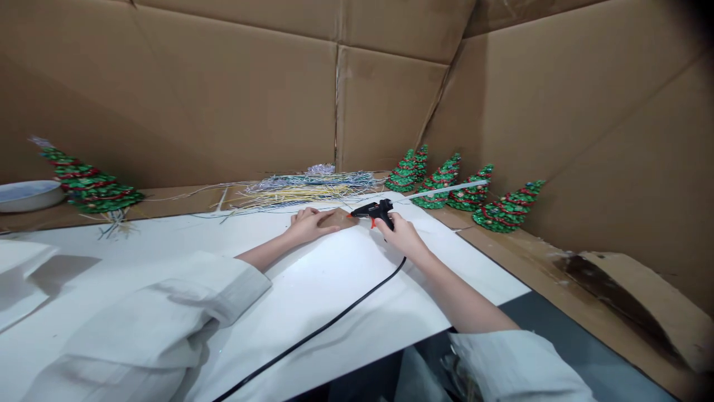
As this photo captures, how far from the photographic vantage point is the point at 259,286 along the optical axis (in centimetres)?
25.8

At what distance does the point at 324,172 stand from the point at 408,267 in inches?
20.00

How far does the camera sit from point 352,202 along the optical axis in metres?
0.509

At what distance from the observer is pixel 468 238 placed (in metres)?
0.408

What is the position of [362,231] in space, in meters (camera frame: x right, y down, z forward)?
(0.016, 0.089, 0.402)

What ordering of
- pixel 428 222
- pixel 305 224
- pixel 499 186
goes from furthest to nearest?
pixel 499 186
pixel 428 222
pixel 305 224

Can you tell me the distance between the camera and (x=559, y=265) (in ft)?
1.149

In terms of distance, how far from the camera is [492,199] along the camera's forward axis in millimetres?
516

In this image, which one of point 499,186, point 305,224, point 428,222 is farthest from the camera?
point 499,186

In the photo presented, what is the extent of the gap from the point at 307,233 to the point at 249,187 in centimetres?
30.7

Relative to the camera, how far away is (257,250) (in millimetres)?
289

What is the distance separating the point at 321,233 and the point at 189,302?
21.8 cm

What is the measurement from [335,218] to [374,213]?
123mm

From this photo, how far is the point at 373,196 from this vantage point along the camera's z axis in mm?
548

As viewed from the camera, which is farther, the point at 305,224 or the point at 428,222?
the point at 428,222

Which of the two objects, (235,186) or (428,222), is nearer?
(428,222)

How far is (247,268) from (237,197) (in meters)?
0.313

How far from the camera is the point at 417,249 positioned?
27.1cm

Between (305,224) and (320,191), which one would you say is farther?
(320,191)

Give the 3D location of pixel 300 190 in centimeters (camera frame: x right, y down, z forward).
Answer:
(-16.0, -4.6, 51.2)

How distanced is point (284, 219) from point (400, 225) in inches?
10.86

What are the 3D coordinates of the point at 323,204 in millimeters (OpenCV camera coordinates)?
(-89, 7, 488)

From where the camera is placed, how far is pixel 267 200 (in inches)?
18.51
